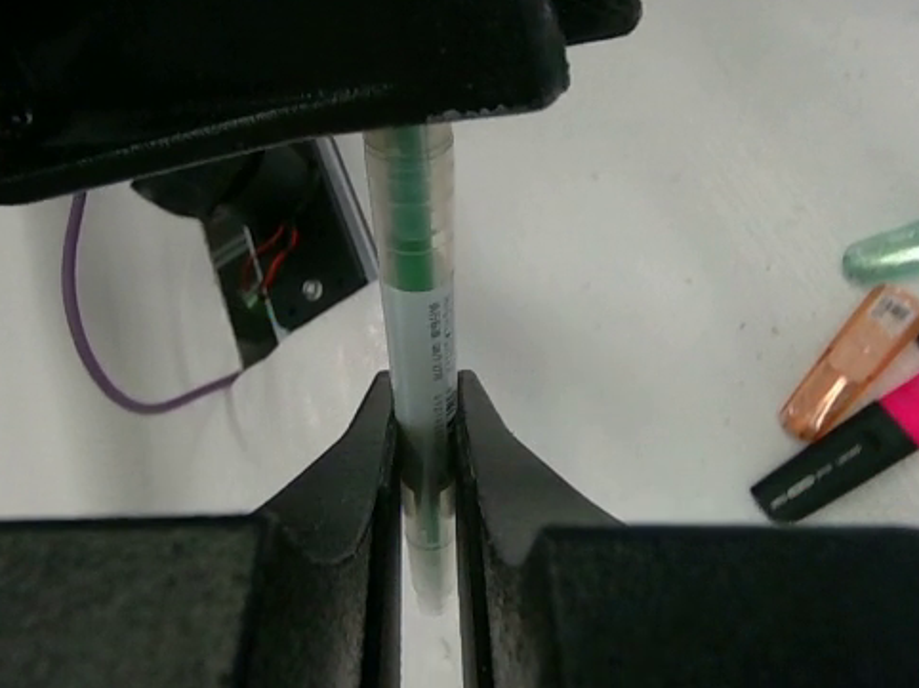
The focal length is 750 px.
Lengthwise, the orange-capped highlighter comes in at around 8.4 cm.
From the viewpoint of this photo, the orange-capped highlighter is 34.7 cm away.
